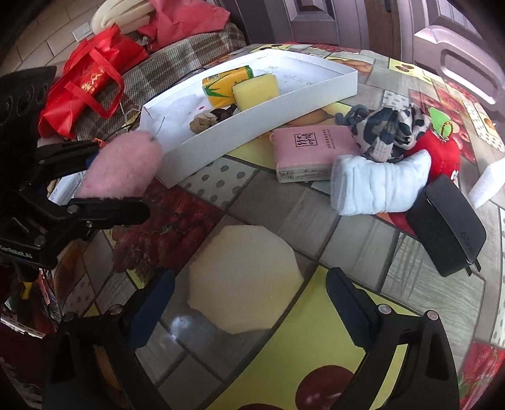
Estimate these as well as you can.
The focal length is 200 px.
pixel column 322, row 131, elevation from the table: 2.9 cm.
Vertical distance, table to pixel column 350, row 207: 2.3 cm.
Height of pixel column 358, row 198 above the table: 2.8 cm.
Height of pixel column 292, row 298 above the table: 0.0 cm.
